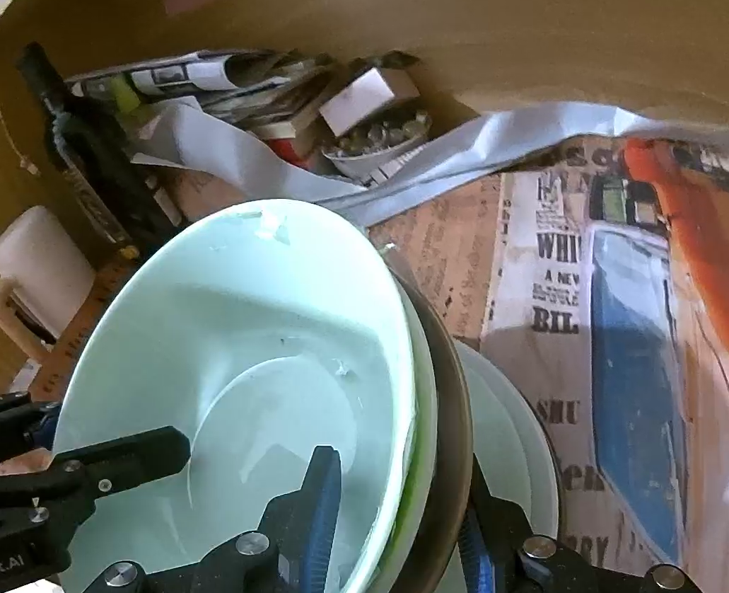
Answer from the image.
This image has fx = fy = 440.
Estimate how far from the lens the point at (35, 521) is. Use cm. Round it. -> roughly 8 centimetres
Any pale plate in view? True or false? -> true
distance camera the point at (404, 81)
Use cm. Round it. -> roughly 38 centimetres
